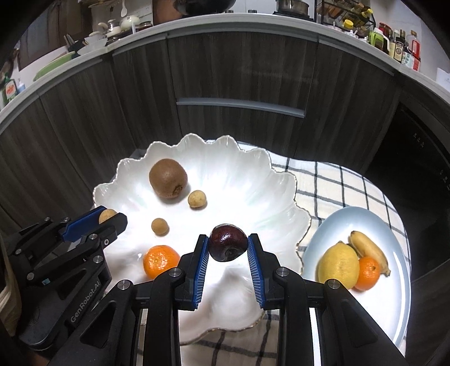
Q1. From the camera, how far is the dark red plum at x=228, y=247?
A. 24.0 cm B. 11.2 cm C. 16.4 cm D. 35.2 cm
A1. B.

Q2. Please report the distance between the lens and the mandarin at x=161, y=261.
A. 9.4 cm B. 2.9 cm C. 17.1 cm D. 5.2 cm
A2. C.

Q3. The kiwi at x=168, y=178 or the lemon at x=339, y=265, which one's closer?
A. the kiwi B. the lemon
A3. B.

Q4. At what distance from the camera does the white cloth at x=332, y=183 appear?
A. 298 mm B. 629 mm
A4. A.

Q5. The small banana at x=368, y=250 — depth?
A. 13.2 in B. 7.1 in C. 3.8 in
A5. B.

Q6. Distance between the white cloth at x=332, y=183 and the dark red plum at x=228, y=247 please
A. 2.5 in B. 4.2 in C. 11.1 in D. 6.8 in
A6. C.

